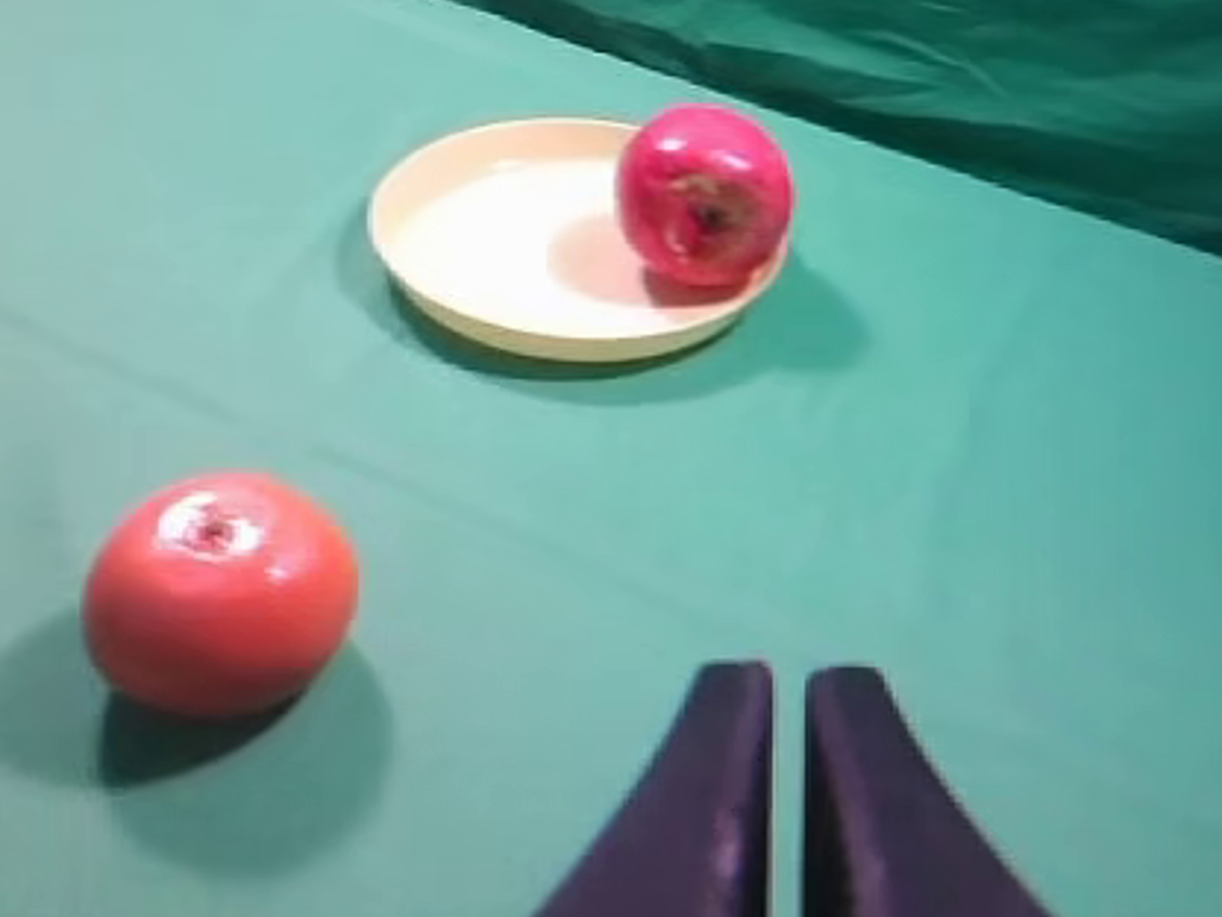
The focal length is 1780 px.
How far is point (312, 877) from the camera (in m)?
0.477
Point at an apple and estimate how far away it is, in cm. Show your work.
Pixel: (224, 583)
Endpoints: (83, 595), (356, 595)
Size in the image = 356 - 83 = 273 px
Actual size ≈ 7.3 cm
Distance from the camera = focal length · actual size / size in the image = 1780 · 7.3 / 273 = 47.6 cm
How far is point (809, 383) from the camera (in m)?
0.704
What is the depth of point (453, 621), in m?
0.562
